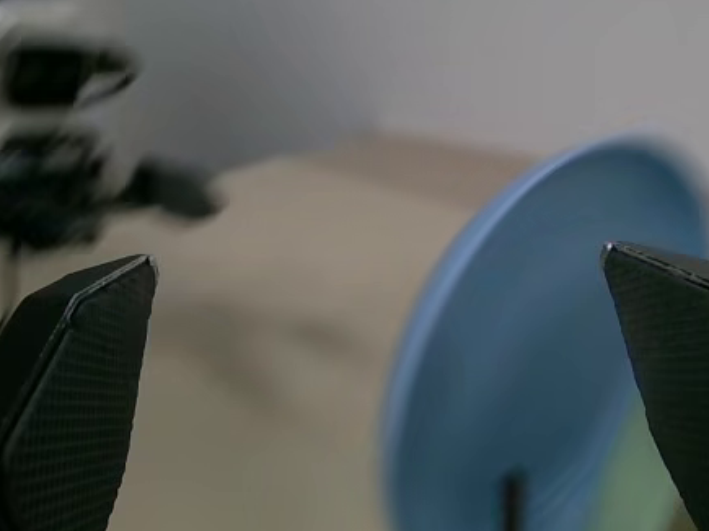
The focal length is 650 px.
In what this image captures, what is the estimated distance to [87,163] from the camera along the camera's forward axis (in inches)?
12.50

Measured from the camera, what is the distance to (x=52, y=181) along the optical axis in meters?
0.309

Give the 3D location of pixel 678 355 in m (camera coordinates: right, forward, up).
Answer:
(0.042, 0.084, -0.012)

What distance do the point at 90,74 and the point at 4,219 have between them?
83 mm

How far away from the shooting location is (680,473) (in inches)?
3.35

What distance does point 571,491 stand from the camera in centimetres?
25.9

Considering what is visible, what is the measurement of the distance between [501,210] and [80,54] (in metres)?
0.226

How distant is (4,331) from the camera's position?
0.231 feet

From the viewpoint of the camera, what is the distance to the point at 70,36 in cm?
29.0

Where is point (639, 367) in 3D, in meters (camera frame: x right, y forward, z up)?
(0.042, 0.097, -0.015)

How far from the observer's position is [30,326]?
7.0 cm

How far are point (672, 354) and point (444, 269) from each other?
3.78 inches

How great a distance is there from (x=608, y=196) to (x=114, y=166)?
0.245m

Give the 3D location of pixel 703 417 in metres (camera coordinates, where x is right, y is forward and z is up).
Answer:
(0.042, 0.079, -0.018)

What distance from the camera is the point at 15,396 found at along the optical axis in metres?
0.061

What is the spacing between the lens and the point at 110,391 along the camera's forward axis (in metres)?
0.080

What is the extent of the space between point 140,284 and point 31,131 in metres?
0.248
